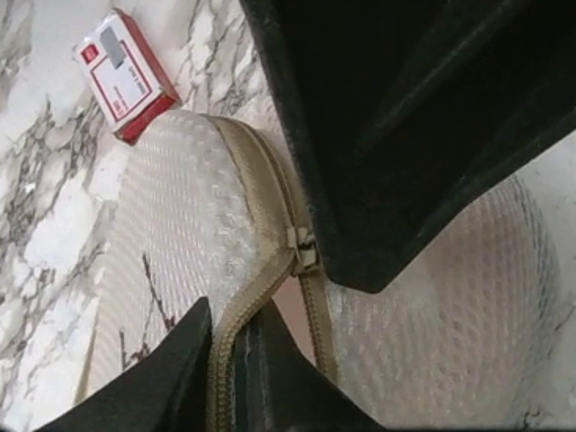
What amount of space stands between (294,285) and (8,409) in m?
0.301

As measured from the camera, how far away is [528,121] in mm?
107

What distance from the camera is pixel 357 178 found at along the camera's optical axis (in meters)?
0.114

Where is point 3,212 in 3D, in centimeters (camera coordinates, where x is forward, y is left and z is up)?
(40.8, 17.4, 0.2)

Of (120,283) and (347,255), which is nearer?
(347,255)

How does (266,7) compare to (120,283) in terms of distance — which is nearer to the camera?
(266,7)

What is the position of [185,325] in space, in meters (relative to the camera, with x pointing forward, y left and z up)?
(0.119, 0.018, -0.019)

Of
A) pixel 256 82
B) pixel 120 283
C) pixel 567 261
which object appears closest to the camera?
pixel 120 283

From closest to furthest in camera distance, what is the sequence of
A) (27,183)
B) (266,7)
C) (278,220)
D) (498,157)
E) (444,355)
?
(266,7) < (498,157) < (278,220) < (444,355) < (27,183)

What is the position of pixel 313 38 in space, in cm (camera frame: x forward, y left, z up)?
(9.6, -0.3, 2.5)

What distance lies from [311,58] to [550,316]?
0.198 m

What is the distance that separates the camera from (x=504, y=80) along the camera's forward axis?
106 millimetres

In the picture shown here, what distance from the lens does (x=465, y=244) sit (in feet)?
0.623

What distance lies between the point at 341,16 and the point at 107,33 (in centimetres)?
31.1

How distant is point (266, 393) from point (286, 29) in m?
0.049

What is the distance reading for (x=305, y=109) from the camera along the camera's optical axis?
0.104 m

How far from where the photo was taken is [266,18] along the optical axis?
8.6cm

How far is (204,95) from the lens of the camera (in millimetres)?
356

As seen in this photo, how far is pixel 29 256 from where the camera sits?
39.0 centimetres

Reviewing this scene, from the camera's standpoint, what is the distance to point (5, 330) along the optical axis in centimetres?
38.7

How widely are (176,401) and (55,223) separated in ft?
1.058

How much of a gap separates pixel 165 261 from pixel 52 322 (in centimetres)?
22.4
